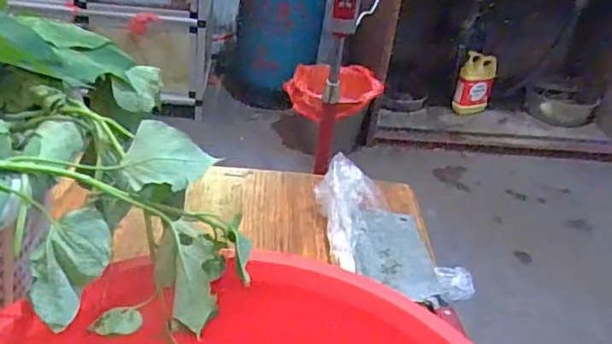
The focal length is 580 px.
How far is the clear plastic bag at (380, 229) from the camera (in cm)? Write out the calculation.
Edges: (329, 166), (472, 296)
True span ≈ 23.4 cm
Apparent span = √((472 − 329)² + (296 − 166)²) = 193 px
Depth = focal length × true span / apparent span = 580 × 23.4 / 193 = 70.3 cm
